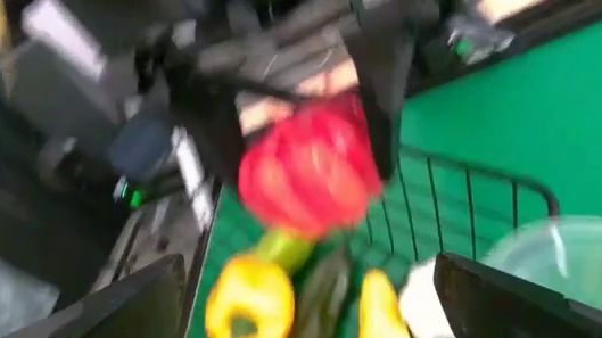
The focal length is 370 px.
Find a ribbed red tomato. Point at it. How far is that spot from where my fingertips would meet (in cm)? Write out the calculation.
Where the fingertips would meet: at (316, 270), depth ≈ 10.9 cm
Ribbed red tomato: at (310, 176), depth ≈ 17.1 cm
Ahead = object depth - fingertip depth = 17.1 - 10.9 = 6.2 cm
Right of the fingertips ≈ 0.3 cm
Down from the fingertips ≈ -3.2 cm
Total distance = √(ahead² + right² + down²) = √(6.2² + 0.3² + (-3.2)²) = 7.0 cm
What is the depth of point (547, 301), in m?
0.074
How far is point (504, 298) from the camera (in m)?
0.079
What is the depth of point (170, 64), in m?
0.185
